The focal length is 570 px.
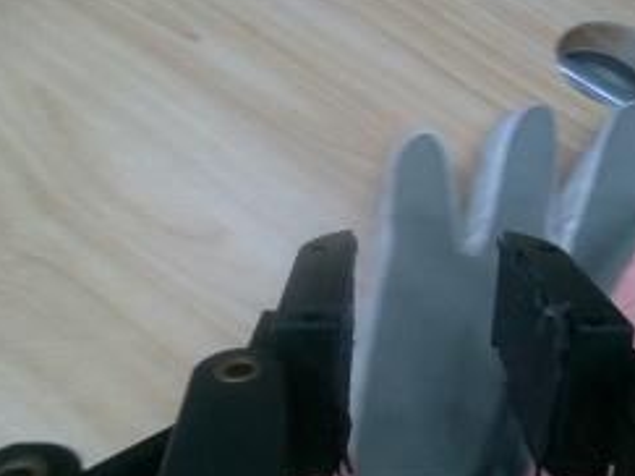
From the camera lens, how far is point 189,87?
228 mm

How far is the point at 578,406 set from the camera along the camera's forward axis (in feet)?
0.234

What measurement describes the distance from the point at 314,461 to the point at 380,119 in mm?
162

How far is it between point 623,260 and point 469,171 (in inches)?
2.83

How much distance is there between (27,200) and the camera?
0.204 meters

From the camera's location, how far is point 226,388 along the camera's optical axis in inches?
2.73

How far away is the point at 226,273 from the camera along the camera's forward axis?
0.619ft

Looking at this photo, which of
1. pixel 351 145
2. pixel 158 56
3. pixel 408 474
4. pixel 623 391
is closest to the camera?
pixel 623 391

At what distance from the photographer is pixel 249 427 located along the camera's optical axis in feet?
0.205

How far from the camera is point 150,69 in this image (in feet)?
0.762

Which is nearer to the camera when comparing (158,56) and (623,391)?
(623,391)

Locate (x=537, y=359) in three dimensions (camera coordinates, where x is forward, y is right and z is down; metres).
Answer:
(0.079, 0.032, 0.018)

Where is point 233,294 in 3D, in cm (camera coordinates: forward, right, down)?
(18.5, -2.6, 1.8)

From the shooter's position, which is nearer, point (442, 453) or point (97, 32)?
point (442, 453)

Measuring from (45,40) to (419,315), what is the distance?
19.1 centimetres

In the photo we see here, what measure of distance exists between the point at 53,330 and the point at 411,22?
183 millimetres

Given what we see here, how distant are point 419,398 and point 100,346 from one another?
0.100 m

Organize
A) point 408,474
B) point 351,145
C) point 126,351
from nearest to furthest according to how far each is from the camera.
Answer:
point 408,474 → point 126,351 → point 351,145

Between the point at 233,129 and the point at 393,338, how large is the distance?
0.361 ft

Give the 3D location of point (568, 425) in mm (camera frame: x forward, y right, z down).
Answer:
(72, 33, 25)

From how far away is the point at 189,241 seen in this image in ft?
0.638

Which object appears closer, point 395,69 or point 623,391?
point 623,391

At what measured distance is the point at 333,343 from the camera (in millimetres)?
76
